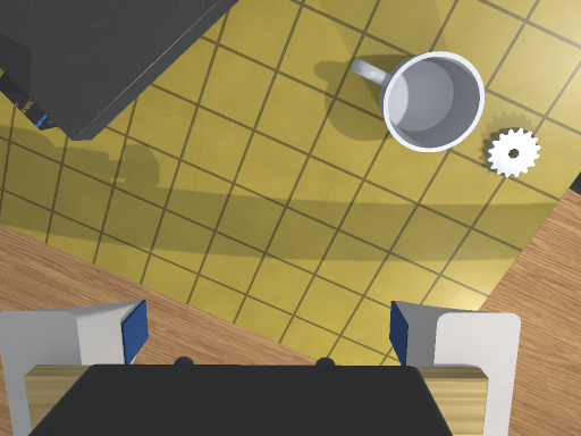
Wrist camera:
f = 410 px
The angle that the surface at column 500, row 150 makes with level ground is 0°.
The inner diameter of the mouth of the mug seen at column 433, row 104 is 6.5 cm.
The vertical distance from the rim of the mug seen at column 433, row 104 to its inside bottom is 6.3 cm.
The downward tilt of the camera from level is 68°.
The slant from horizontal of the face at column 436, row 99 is 0°.
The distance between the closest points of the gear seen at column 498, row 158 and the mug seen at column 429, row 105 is 4.3 cm.
